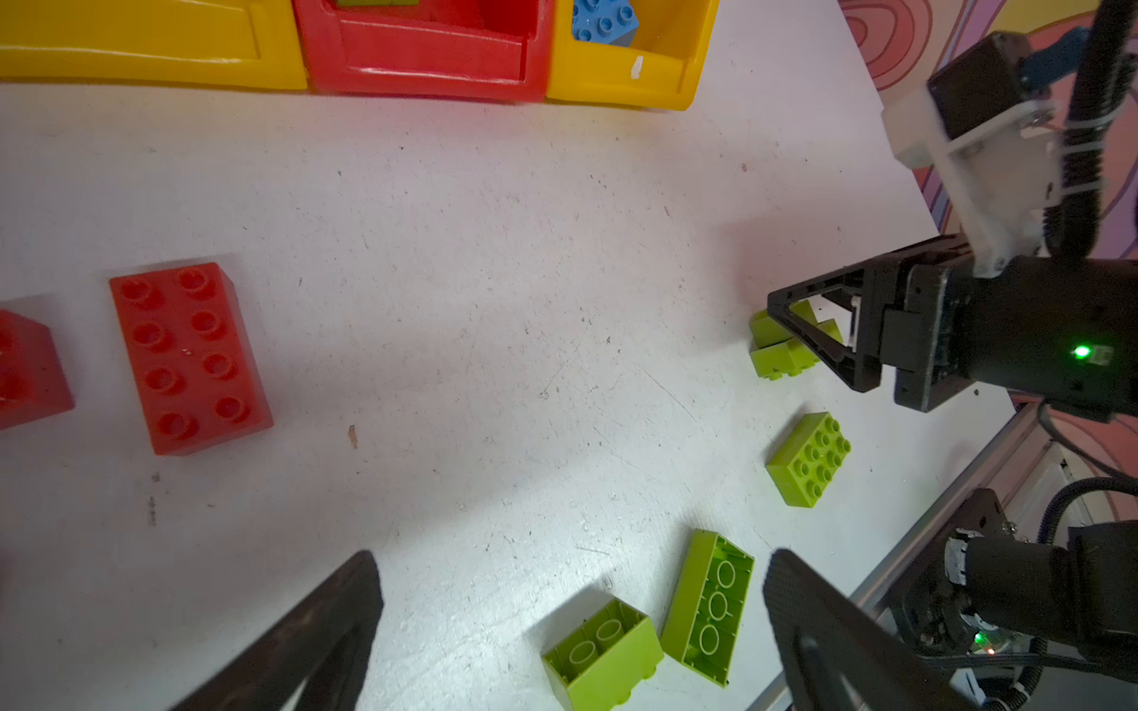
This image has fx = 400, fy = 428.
**Question:** If this photo were placed immediately to the right of another photo, would the red lego at [179, 317] be closer to the join than to this photo's outer edge?
**Answer:** yes

**Question:** Does a leftward nudge carry the red lego at [179, 317] toward the centre or away from the centre of the image?
**Answer:** away from the centre

